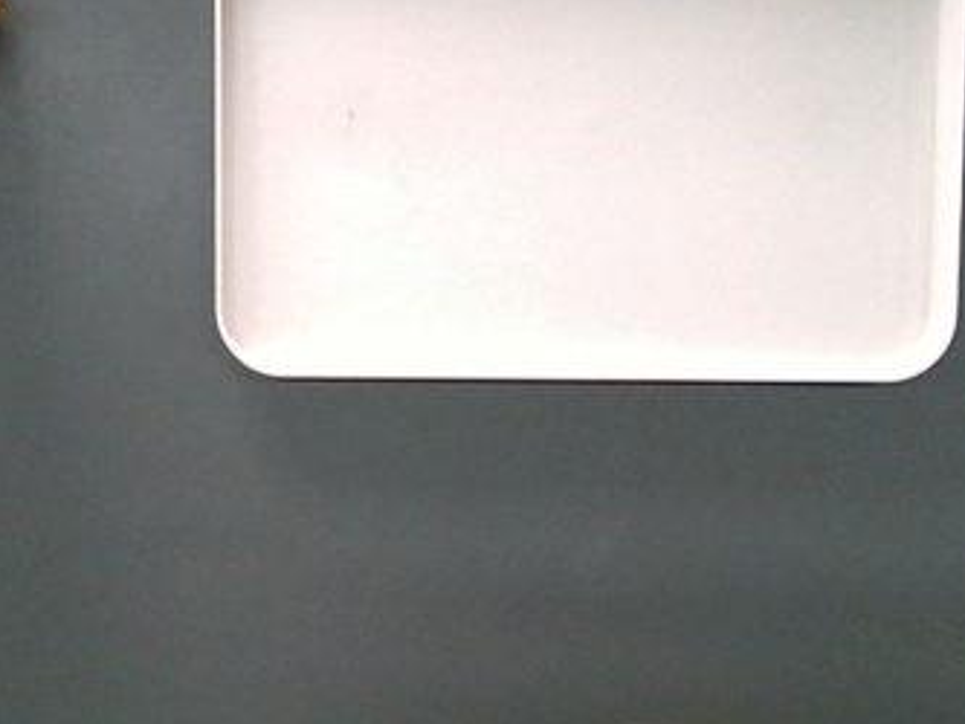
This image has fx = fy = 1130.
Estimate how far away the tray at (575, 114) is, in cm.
55.4
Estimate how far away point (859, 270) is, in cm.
55.1
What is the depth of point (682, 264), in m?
0.555
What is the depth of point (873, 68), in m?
0.548
